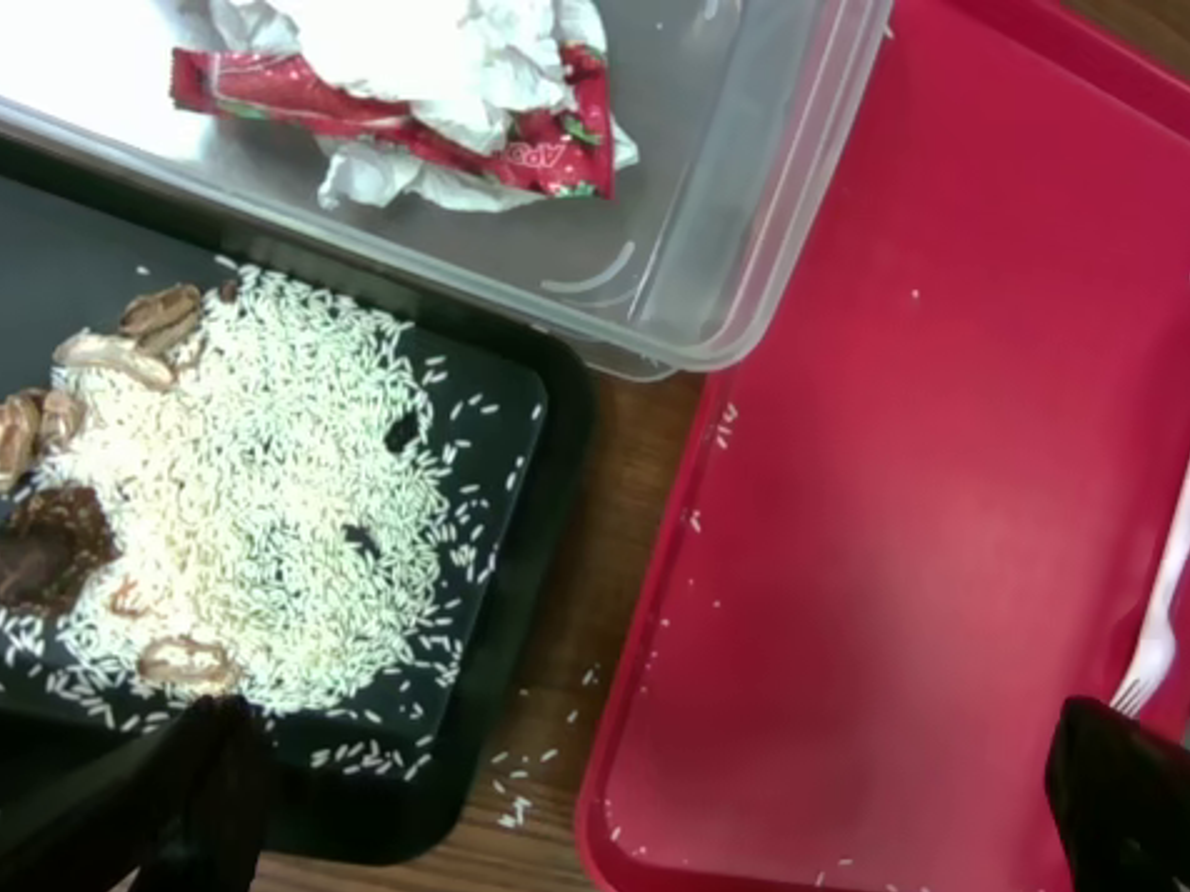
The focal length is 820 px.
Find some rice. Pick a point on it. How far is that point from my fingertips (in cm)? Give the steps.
Where the fingertips would meet: pixel (655, 738), depth ≈ 9.5 cm
Rice: pixel (246, 458), depth ≈ 27.4 cm
Forward = object depth - fingertip depth = 27.4 - 9.5 = 17.9 cm
Right of the fingertips ≈ -14.1 cm
Down from the fingertips ≈ -3.1 cm
Distance = √(forward² + right² + down²) = √(17.9² + (-14.1)² + (-3.1)²) = 23.0 cm
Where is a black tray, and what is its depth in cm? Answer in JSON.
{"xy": [1, 263], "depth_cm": 24.9}
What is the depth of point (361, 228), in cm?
27.8
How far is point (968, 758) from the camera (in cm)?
38.3
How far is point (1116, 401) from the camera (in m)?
0.38
